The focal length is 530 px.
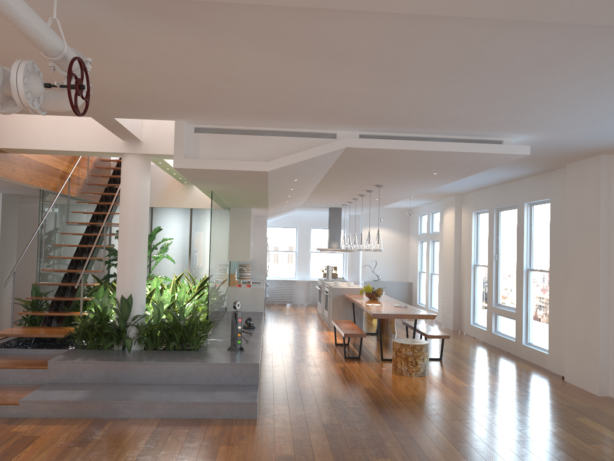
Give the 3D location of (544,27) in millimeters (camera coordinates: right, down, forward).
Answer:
(1205, -1029, 2696)

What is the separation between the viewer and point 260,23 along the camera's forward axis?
2.74 meters

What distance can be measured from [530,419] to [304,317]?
7.34m

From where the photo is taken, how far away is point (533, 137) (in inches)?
206

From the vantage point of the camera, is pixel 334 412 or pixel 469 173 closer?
pixel 334 412

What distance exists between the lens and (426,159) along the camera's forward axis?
5.60 meters

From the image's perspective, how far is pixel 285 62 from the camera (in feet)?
10.9

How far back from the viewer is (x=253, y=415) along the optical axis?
4.82 meters

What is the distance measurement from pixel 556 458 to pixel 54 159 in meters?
7.04

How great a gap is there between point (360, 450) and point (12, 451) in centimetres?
259

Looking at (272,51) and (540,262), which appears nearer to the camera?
(272,51)

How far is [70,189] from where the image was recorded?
8167 millimetres

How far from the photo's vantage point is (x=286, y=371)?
672 centimetres

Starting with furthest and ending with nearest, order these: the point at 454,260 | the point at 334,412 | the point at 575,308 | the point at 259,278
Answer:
the point at 259,278 → the point at 454,260 → the point at 575,308 → the point at 334,412

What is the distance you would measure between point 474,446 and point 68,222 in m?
6.28

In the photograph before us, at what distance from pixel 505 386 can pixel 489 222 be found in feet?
12.2

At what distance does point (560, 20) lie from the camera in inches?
95.7

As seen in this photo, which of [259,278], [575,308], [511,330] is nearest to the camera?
[575,308]

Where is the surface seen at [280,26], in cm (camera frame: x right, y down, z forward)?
(-14, -106, 277)

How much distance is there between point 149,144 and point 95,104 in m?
1.59

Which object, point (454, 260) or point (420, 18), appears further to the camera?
point (454, 260)

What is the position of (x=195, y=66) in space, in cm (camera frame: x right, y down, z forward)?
(-72, -106, 344)

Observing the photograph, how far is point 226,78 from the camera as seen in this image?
3668 mm
